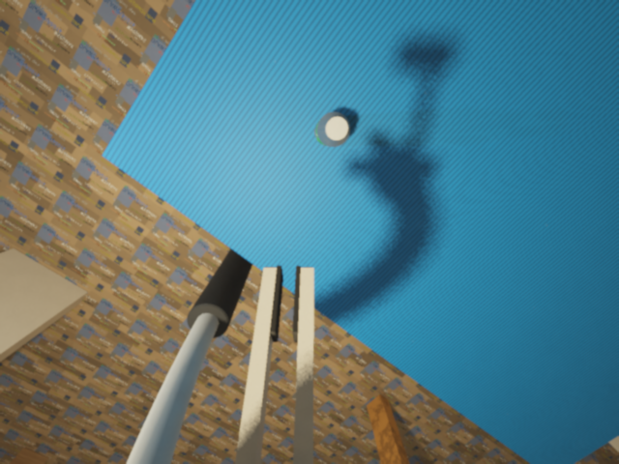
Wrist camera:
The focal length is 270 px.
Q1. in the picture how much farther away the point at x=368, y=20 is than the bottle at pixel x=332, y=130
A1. around 7.0 cm

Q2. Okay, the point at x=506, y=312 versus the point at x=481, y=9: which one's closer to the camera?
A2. the point at x=481, y=9

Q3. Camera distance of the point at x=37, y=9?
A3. around 93.8 cm

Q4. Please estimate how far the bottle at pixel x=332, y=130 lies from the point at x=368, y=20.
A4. around 22.5 cm

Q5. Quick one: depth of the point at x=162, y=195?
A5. around 51.9 cm

